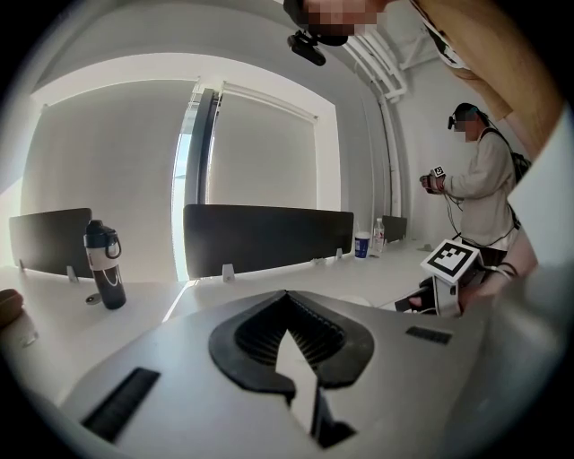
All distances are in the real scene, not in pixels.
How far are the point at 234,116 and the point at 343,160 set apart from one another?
71.3 centimetres

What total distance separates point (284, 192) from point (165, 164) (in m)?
0.632

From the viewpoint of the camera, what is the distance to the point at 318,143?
88.8cm

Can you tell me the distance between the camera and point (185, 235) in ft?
1.160

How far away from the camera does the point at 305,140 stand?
0.851 metres

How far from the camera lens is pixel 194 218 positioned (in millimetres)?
360

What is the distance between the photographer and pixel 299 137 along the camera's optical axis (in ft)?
2.703

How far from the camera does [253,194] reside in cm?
70.3

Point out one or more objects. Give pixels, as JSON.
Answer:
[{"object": "dark bottle", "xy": [106, 265]}]

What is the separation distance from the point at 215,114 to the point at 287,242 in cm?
77.5

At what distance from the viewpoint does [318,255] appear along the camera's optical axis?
61.7cm

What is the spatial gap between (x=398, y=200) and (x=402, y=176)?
14.50 inches

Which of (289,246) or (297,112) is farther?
(297,112)

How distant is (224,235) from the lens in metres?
0.411

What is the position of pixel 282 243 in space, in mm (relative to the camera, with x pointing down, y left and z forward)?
(63, 15, 516)

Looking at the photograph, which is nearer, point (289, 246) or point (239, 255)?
point (239, 255)

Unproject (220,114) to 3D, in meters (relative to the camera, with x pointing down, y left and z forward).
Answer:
(-0.614, 0.357, 0.563)

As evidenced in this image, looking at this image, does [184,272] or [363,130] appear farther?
[363,130]
